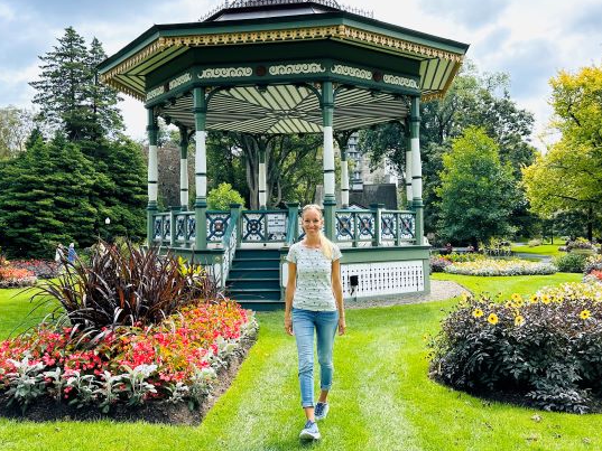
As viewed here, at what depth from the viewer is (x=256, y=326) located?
24.9 feet

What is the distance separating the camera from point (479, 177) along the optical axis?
24.8m

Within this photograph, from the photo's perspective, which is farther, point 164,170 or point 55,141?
point 164,170

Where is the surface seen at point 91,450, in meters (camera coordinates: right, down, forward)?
(-1.48, 1.58, 3.55)

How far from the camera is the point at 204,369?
4554 millimetres

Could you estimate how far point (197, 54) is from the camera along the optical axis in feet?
33.2

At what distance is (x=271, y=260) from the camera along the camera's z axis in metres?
11.0

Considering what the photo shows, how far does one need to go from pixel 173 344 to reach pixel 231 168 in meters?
28.8

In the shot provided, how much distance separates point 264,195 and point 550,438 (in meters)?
13.8

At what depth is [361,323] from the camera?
857 cm

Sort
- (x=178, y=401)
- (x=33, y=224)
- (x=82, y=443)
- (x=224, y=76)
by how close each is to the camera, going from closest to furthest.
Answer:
1. (x=82, y=443)
2. (x=178, y=401)
3. (x=224, y=76)
4. (x=33, y=224)

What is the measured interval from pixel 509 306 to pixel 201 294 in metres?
4.13

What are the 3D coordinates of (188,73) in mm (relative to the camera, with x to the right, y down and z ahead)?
(-2386, -3243, 10392)

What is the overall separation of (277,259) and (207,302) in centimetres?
401

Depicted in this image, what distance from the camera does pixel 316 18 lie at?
29.8 feet

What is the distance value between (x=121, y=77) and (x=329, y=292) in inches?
417

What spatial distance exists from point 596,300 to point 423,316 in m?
3.69

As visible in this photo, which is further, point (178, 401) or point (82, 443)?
point (178, 401)

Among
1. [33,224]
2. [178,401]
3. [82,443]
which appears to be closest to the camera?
[82,443]

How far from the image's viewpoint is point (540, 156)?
2425cm

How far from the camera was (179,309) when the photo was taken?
20.5ft

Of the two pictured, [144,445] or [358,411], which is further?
[358,411]

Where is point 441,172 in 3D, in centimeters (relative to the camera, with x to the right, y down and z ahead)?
(769, -292, 2747)
